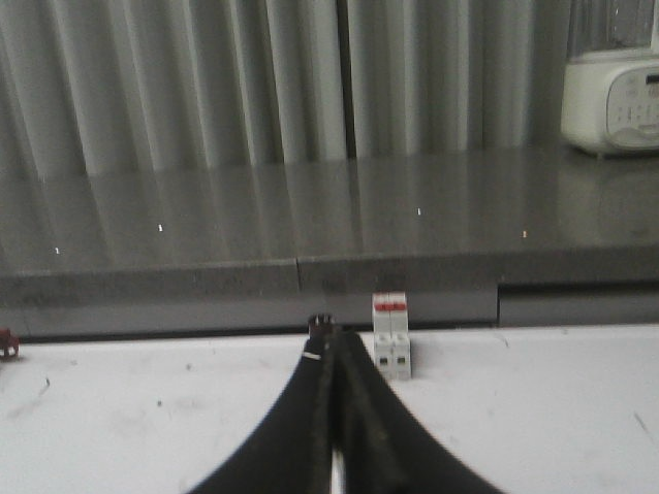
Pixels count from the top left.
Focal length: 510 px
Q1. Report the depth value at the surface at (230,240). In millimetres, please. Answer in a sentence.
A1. From where the picture was taken, the surface at (230,240) is about 685 mm away.

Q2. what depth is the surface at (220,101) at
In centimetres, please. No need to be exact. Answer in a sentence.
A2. The surface at (220,101) is at a depth of 121 cm.

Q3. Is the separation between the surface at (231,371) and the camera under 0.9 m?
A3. yes

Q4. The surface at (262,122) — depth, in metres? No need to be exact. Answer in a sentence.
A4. In camera coordinates, the surface at (262,122) has a depth of 1.22 m.

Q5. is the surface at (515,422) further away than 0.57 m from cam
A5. no

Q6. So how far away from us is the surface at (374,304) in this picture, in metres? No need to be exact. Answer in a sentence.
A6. Measured from the camera, the surface at (374,304) is 0.52 m away.

